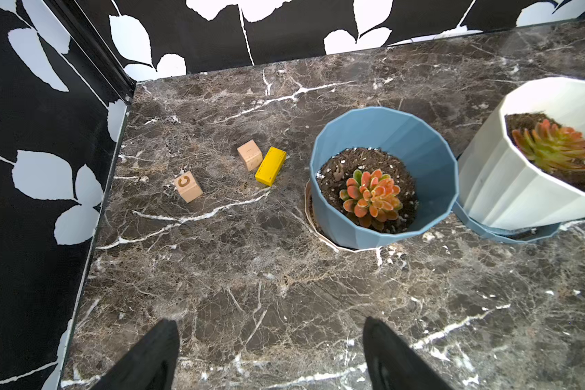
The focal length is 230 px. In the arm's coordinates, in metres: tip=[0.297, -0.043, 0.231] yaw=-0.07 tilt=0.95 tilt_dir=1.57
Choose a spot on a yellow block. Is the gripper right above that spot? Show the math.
Yellow block: at (274, 159)
Spot straight below the gripper: (285, 326)
Error right in the image: about -0.010 m
Error up in the image: about 0.224 m
Image right, in the arm's axes = (cos(yaw), sin(yaw)) = (cos(-0.07), sin(-0.07)) = (0.998, -0.070)
Image up, in the arm's axes = (-sin(yaw), cos(yaw)) = (0.070, 0.998)
Move = error right * image right + error up * image up = -0.010 * (0.998, -0.070) + 0.224 * (0.070, 0.998) = (0.006, 0.224) m
New position = tip + move = (0.297, -0.043) + (0.006, 0.224) = (0.303, 0.181) m
Length of the move = sqrt(0.006^2 + 0.224^2) = 0.224 m
Lined up (within 0.02 m)? 0.224 >= 0.02, so no
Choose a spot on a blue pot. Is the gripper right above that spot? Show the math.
Blue pot: at (376, 127)
Spot straight below the gripper: (285, 326)
Error right in the image: about 0.117 m
Error up in the image: about 0.195 m
Image right, in the arm's axes = (cos(yaw), sin(yaw)) = (cos(-0.07), sin(-0.07)) = (0.998, -0.070)
Image up, in the arm's axes = (-sin(yaw), cos(yaw)) = (0.070, 0.998)
Move = error right * image right + error up * image up = 0.117 * (0.998, -0.070) + 0.195 * (0.070, 0.998) = (0.130, 0.186) m
New position = tip + move = (0.297, -0.043) + (0.130, 0.186) = (0.427, 0.143) m
Length of the move = sqrt(0.130^2 + 0.186^2) = 0.227 m
Lined up (within 0.02 m)? 0.227 >= 0.02, so no
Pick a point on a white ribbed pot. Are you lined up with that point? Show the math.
White ribbed pot: at (511, 197)
Spot straight below the gripper: (285, 326)
Error right in the image: about 0.243 m
Error up in the image: about 0.112 m
Image right, in the arm's axes = (cos(yaw), sin(yaw)) = (cos(-0.07), sin(-0.07)) = (0.998, -0.070)
Image up, in the arm's axes = (-sin(yaw), cos(yaw)) = (0.070, 0.998)
Move = error right * image right + error up * image up = 0.243 * (0.998, -0.070) + 0.112 * (0.070, 0.998) = (0.250, 0.095) m
New position = tip + move = (0.297, -0.043) + (0.250, 0.095) = (0.547, 0.052) m
Length of the move = sqrt(0.250^2 + 0.095^2) = 0.267 m
Lined up (within 0.02 m)? 0.267 >= 0.02, so no
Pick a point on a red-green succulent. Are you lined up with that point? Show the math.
Red-green succulent: at (372, 204)
Spot straight below the gripper: (285, 326)
Error right in the image: about 0.098 m
Error up in the image: about 0.108 m
Image right, in the arm's axes = (cos(yaw), sin(yaw)) = (cos(-0.07), sin(-0.07)) = (0.998, -0.070)
Image up, in the arm's axes = (-sin(yaw), cos(yaw)) = (0.070, 0.998)
Move = error right * image right + error up * image up = 0.098 * (0.998, -0.070) + 0.108 * (0.070, 0.998) = (0.105, 0.101) m
New position = tip + move = (0.297, -0.043) + (0.105, 0.101) = (0.402, 0.058) m
Length of the move = sqrt(0.105^2 + 0.101^2) = 0.146 m
Lined up (within 0.02 m)? 0.146 >= 0.02, so no
